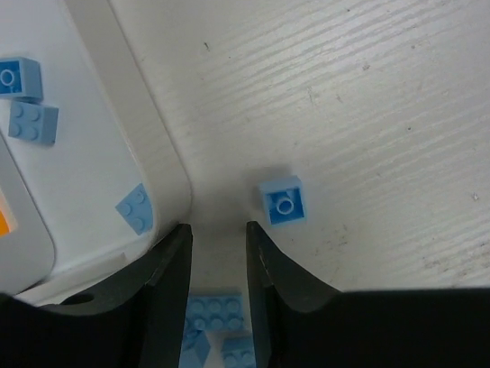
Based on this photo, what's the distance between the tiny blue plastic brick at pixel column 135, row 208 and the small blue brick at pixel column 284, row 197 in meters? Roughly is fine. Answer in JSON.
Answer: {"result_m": 0.06}
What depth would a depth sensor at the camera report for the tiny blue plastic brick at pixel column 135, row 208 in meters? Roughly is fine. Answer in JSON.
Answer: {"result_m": 0.15}
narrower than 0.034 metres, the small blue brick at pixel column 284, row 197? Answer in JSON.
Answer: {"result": true}
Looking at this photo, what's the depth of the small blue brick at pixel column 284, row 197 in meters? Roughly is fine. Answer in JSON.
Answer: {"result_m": 0.14}
